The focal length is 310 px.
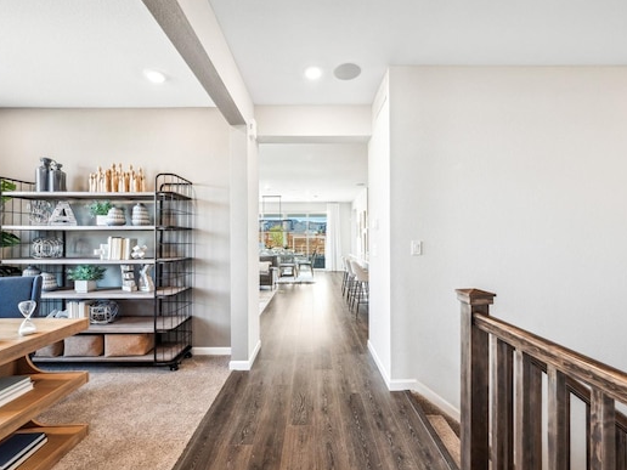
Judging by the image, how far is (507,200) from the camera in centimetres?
254

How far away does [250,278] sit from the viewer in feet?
9.97

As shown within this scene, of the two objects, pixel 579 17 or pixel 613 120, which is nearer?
pixel 579 17

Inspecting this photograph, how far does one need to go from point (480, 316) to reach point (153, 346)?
292 cm

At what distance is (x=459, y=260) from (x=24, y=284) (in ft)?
10.4

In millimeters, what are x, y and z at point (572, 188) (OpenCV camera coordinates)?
(2111, -375, 2555)

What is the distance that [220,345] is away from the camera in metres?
3.33

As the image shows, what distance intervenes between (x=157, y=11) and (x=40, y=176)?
2.46 meters

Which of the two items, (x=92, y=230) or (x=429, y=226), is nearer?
(x=429, y=226)

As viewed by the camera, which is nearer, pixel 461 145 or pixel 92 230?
pixel 461 145

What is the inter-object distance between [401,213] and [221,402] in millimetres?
2004

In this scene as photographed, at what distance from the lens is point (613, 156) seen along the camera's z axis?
2575mm

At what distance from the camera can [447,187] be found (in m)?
2.54

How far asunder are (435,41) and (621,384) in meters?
2.31

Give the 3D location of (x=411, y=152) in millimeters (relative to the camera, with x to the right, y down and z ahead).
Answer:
(791, -668, 2533)

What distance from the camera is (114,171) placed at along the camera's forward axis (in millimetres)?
3108

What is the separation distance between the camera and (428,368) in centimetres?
252

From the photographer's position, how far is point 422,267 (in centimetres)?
253

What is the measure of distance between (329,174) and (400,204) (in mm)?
4433

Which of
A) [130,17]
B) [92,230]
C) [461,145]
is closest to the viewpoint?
[130,17]

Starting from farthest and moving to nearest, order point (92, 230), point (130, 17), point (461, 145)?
point (92, 230) > point (461, 145) > point (130, 17)

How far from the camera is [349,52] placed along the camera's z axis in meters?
2.38

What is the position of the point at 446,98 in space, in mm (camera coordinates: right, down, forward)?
(1083, -1108, 2551)
